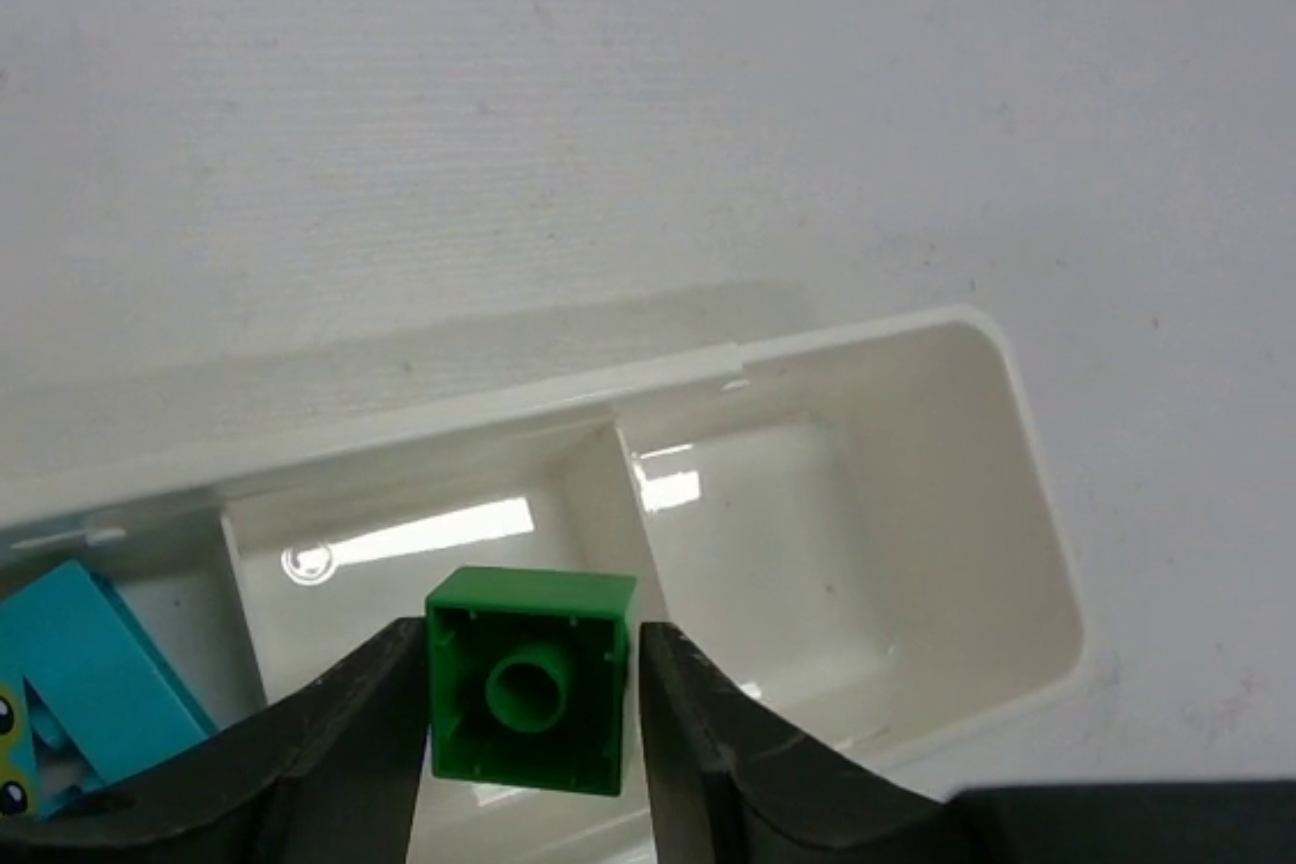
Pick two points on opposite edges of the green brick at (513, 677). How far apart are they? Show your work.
Real size ≈ 3.1 cm
Edge pixels: (429, 671), (624, 685)
Size in pixels = √((624 - 429)² + (685 - 671)²) = 196 px
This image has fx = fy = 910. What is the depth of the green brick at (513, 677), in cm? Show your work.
Depth = focal length × real size / size in pixels = 910 × 3.1 / 196 = 14.4 cm
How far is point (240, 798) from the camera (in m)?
0.077
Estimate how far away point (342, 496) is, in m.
0.192
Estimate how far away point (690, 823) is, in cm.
10.0
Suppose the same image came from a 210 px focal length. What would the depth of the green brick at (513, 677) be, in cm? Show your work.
Depth = focal length × real size / size in pixels = 210 × 3.1 / 196 = 3.3 cm
